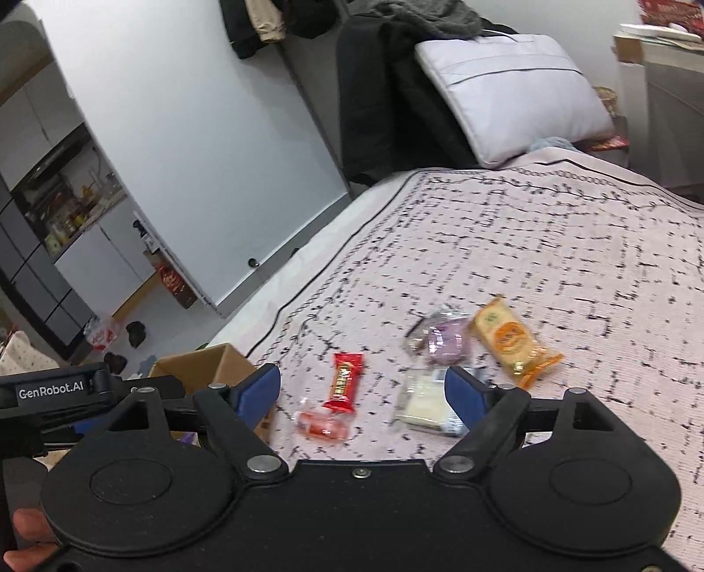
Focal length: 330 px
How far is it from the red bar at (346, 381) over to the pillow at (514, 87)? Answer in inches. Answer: 22.0 in
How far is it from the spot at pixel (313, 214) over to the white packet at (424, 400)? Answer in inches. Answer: 58.1 in
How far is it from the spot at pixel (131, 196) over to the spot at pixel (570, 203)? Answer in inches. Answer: 55.2 in
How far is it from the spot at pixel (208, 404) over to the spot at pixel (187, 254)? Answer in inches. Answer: 55.0 in
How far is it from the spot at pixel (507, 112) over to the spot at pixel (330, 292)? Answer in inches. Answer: 16.7 in
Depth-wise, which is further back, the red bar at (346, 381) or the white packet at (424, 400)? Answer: The red bar
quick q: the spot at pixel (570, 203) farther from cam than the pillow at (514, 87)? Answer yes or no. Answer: No
